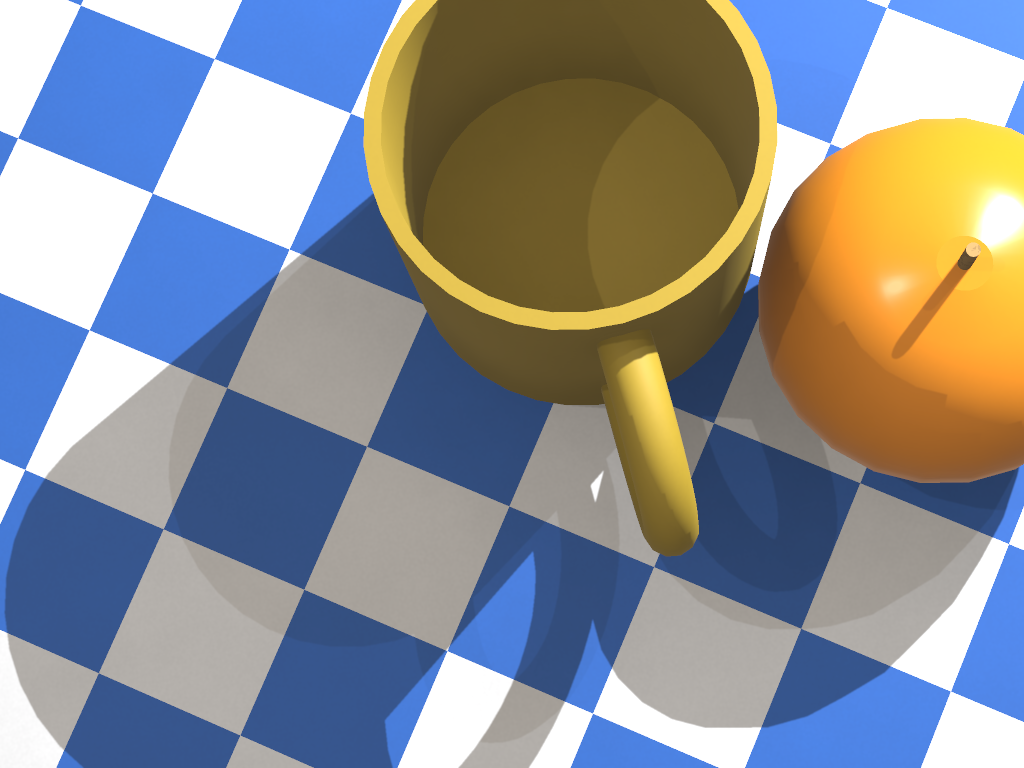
Q: Not the pixel distance, the real one: how far is the mug @ (x=579, y=202) from the spot at pixel (x=146, y=380) in centimeters? Digits only.
A: 9.6
Q: Checking: how far is the spot at pixel (x=361, y=53) from the spot at pixel (x=209, y=697) in centimeters? Digits only.
A: 13.6
Q: which is nearer, the spot at pixel (x=361, y=53) or the spot at pixel (x=804, y=235)
A: spot at pixel (x=804, y=235)
